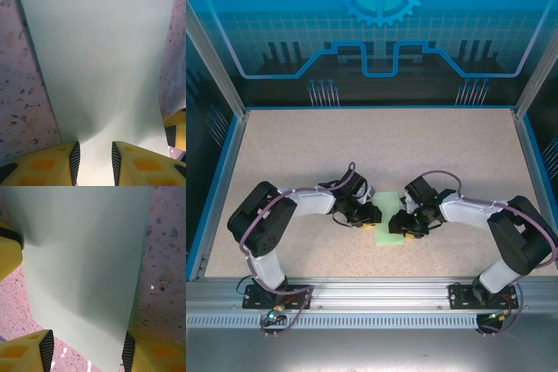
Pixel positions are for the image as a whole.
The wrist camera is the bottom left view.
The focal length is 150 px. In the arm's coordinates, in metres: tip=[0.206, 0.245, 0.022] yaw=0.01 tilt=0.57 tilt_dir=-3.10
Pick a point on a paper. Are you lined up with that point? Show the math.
Paper: at (84, 263)
Where the gripper would land: (99, 321)
Gap right in the picture ≈ -0.012 m
Gap up in the picture ≈ 0.041 m
Picture right, in the arm's axes = (cos(yaw), sin(yaw)) = (cos(0.01), sin(0.01)) = (1.000, 0.010)
Picture up, in the arm's axes = (-sin(yaw), cos(yaw)) = (-0.010, 1.000)
Move = gap right × picture right + gap up × picture up = -0.012 × (1.000, 0.010) + 0.041 × (-0.010, 1.000) = (-0.012, 0.041) m
Target = tip + move = (0.206, 0.245) + (-0.012, 0.041) = (0.194, 0.286) m
Length of the move = √((-0.012)² + 0.041²) = 0.043 m
Lined up (within 0.02 m)? 0.043 ≥ 0.02, so no
